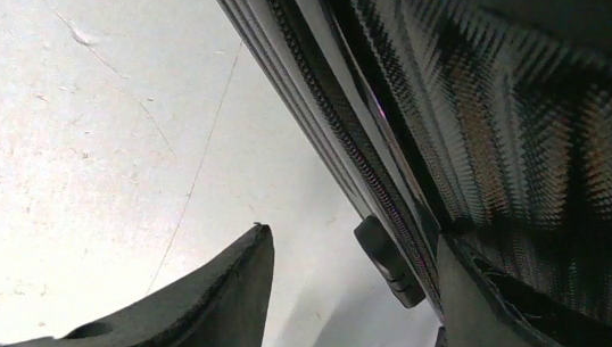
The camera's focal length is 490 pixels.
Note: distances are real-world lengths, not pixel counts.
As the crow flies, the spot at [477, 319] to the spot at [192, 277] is 6.1cm.
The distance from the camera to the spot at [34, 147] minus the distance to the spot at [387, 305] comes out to -22.2cm.
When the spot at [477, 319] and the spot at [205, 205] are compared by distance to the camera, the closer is the spot at [477, 319].
